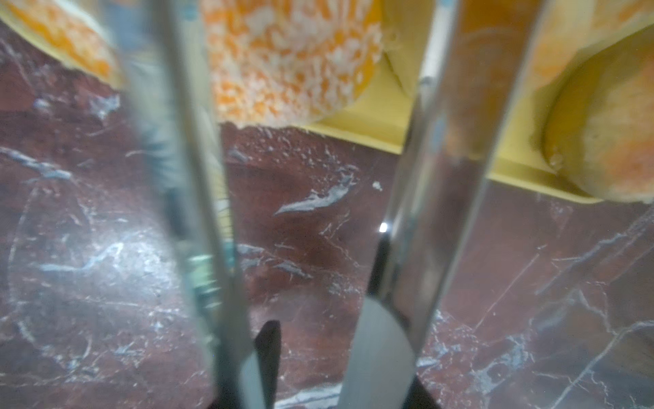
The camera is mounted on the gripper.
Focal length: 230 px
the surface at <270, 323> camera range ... 90 mm
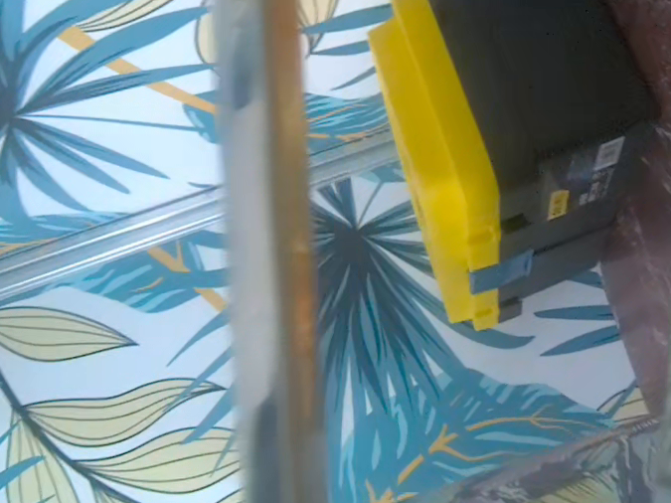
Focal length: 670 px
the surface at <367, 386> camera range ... 838 mm
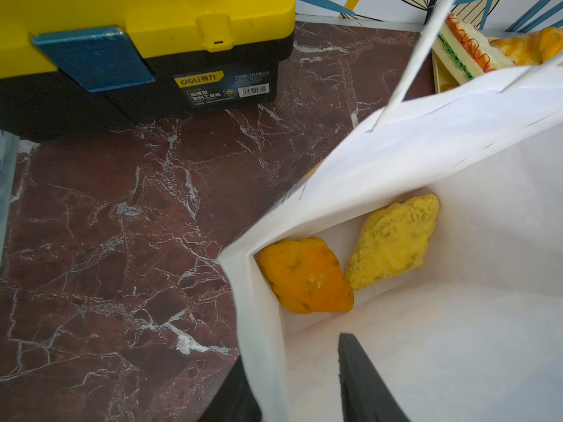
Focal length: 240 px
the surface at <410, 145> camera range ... 96 mm
